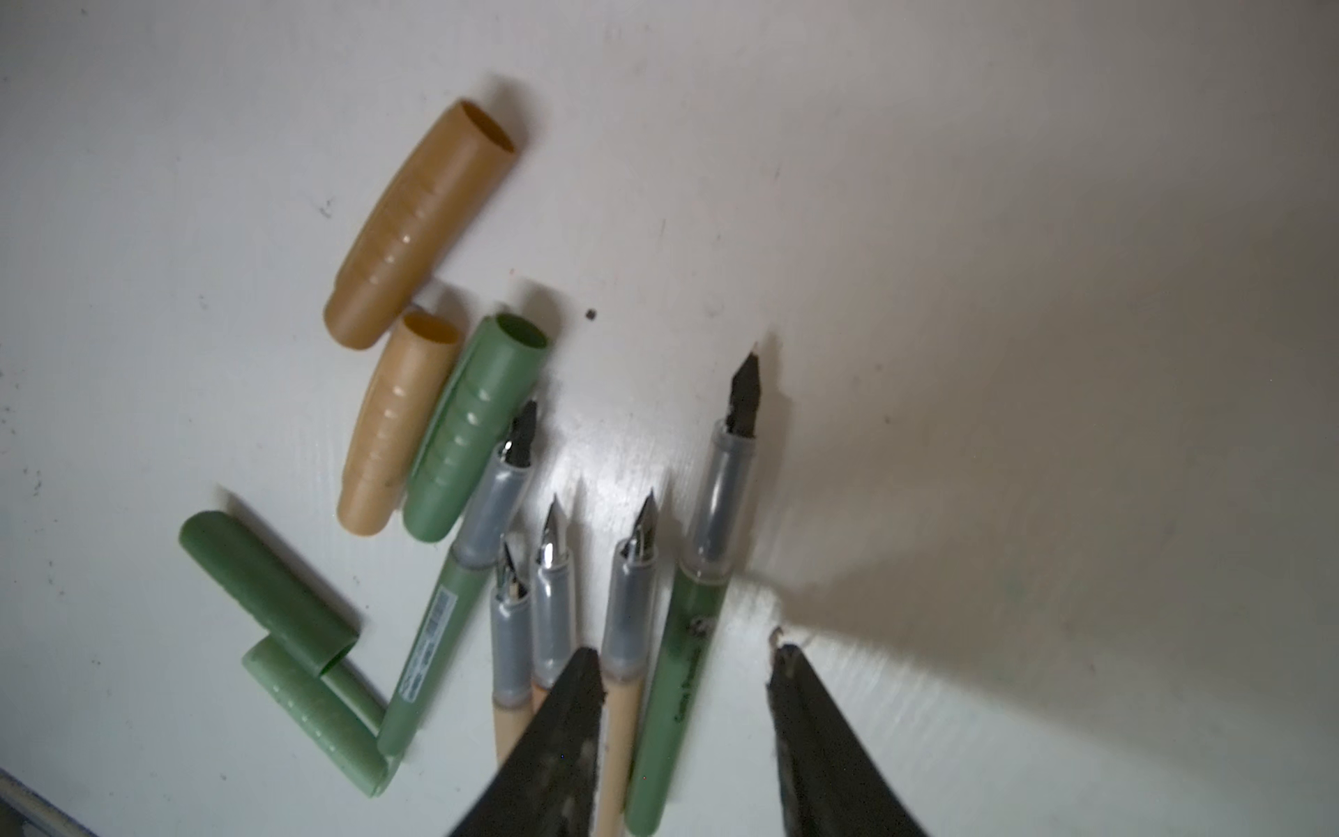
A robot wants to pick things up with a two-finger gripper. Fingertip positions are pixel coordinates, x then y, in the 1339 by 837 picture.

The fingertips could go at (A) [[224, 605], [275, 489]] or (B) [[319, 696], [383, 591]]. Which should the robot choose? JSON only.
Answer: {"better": "A", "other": "blocked"}

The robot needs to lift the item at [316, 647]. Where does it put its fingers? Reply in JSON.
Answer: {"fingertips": [[196, 495], [365, 665]]}

